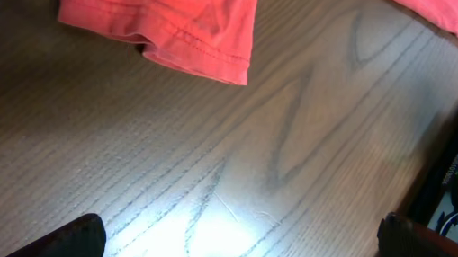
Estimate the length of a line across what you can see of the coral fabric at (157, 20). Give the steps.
Real span ≈ 12.0 cm
Endpoints: (58, 17), (253, 23)
Span in pixels = √((253 − 58)² + (23 − 17)²) = 195 px
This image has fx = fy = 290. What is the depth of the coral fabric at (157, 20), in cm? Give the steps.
Distance from the camera = focal length × real span ÷ span in pixels = 290 × 12.0 ÷ 195 = 17.8 cm
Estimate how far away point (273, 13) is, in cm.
23.4
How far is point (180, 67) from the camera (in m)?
0.19
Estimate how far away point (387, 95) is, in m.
0.30
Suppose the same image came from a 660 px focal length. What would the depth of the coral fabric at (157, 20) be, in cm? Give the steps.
Distance from the camera = focal length × real span ÷ span in pixels = 660 × 12.0 ÷ 195 = 40.6 cm
